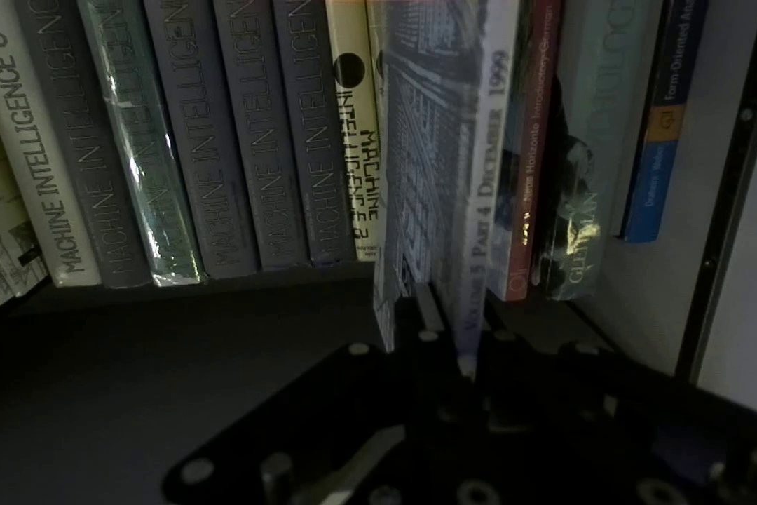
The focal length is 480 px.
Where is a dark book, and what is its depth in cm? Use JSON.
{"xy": [183, 19], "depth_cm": 31.3}
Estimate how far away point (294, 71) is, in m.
0.337
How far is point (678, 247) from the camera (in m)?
0.350
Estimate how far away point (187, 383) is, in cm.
43.0
